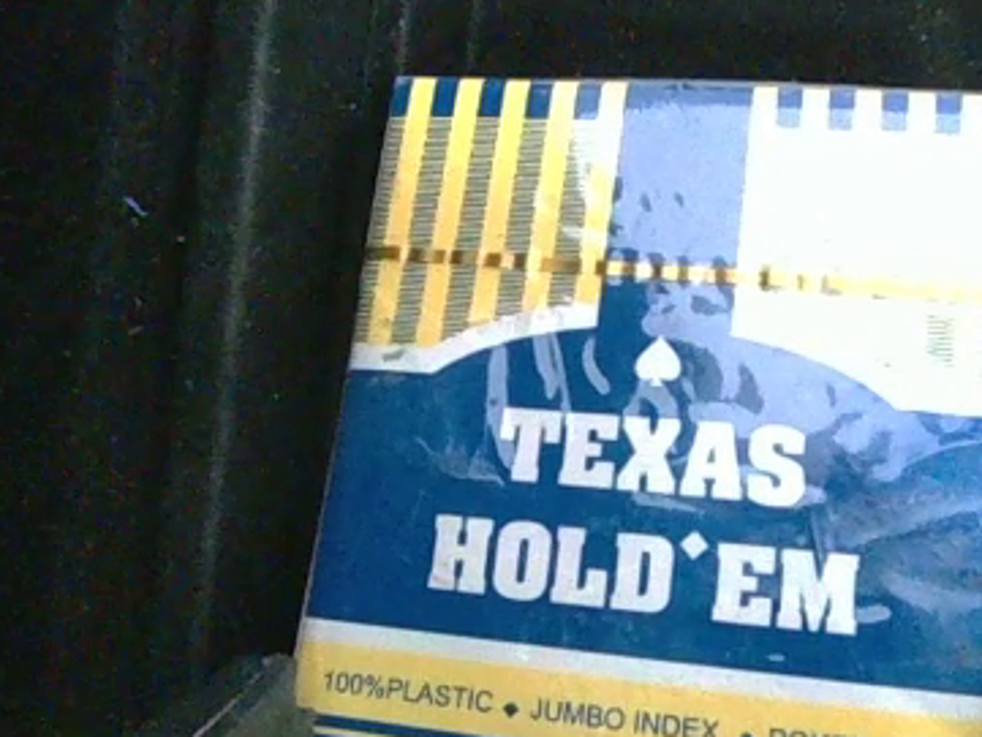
Rotating the image by a half turn, which half holds the card box at [678, 558], right or left?

left

In a horizontally flipped, selfie-style version of this photo, is the card box at [678, 558] on the left or right?

left

